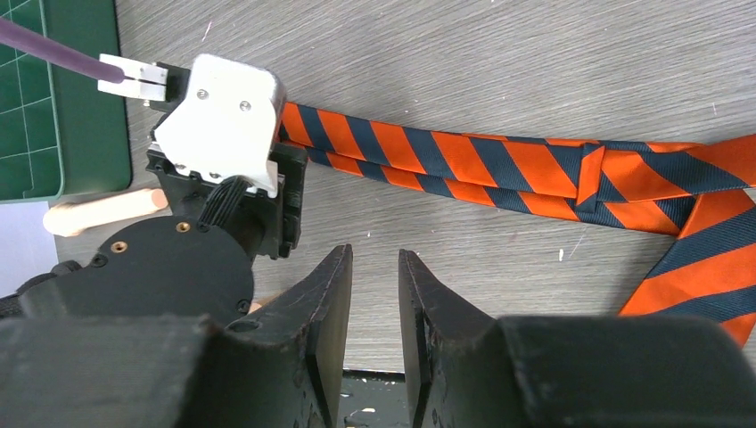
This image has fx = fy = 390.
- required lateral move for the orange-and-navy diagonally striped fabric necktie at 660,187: right
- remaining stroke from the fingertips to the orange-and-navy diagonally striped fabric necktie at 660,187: 8 cm
